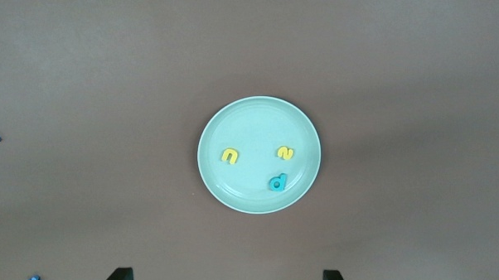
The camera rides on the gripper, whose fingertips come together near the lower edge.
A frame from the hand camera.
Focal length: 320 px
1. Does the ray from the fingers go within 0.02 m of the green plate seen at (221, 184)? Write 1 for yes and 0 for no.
0
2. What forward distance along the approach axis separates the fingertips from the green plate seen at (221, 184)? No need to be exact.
0.38 m from the fingertips.
